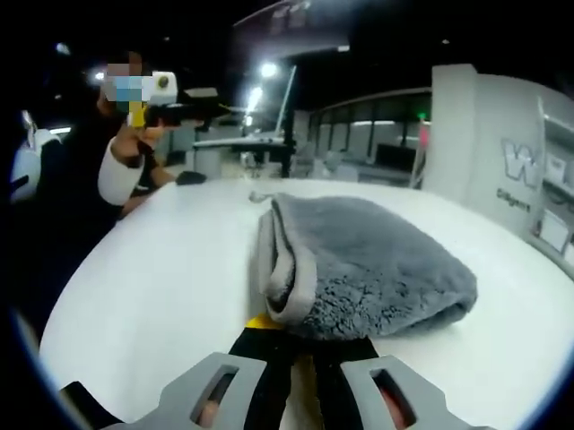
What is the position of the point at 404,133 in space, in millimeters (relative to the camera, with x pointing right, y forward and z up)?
(2131, 3086, 1790)

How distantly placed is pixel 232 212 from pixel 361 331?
0.992ft

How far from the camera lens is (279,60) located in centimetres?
47.1

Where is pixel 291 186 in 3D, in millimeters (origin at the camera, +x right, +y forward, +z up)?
(-21, 569, 107)

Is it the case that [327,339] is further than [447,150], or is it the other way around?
[447,150]

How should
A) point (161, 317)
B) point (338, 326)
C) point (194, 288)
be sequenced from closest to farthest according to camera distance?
point (338, 326) → point (161, 317) → point (194, 288)

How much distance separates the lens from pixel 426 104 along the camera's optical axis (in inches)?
94.90

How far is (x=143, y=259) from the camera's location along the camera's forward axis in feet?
0.534

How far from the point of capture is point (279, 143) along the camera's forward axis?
54.2cm

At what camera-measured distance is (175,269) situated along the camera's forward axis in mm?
165

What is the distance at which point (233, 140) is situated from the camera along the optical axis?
0.500 m

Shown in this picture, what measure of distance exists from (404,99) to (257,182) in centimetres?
397.8

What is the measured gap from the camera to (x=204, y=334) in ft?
0.356

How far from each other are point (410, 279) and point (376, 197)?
50.0cm

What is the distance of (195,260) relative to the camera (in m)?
0.188

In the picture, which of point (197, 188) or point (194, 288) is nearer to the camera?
point (194, 288)

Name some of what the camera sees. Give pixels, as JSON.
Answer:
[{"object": "towel", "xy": [368, 260]}]

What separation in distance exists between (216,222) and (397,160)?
132.84 inches
